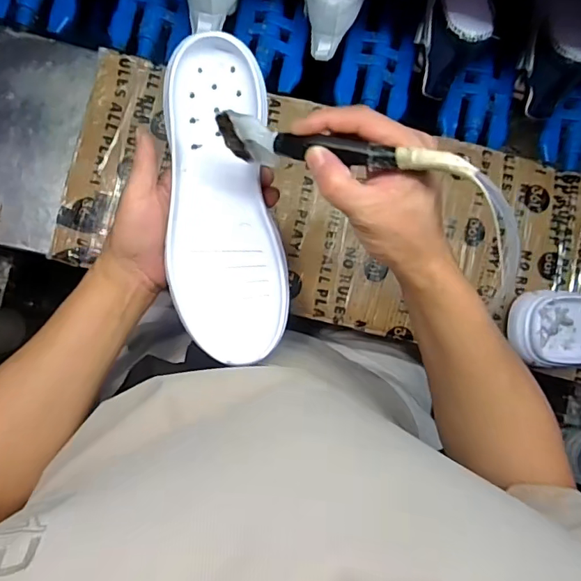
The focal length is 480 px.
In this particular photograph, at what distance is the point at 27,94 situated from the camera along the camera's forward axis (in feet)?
1.767

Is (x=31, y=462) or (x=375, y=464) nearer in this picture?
(x=375, y=464)

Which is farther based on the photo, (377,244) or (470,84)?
(470,84)

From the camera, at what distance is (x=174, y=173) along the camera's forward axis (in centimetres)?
40.2

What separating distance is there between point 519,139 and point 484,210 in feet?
0.703

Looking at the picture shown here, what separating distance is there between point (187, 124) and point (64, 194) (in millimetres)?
201

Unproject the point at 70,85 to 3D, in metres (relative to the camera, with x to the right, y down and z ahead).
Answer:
(-0.247, -0.230, 0.542)

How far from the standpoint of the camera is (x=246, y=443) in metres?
0.298

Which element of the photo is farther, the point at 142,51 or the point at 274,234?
the point at 142,51

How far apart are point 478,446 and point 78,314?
0.344 meters

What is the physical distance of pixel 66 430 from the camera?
40.3cm

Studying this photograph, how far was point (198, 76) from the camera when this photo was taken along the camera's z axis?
1.363 feet

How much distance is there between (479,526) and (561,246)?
456mm

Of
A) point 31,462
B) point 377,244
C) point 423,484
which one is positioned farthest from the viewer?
point 31,462

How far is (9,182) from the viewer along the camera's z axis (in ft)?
1.733

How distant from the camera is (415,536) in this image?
0.233 metres

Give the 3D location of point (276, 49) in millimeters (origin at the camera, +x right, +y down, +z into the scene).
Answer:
(-17, -300, 601)

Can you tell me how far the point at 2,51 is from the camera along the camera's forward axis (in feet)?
1.781

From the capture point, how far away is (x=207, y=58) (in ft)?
1.356

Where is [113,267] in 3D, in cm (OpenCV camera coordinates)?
(-15.1, -1.9, 41.3)

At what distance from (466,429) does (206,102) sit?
348 millimetres

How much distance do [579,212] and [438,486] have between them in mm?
470

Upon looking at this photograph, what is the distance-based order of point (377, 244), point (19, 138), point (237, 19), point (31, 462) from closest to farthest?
point (377, 244) → point (31, 462) → point (19, 138) → point (237, 19)
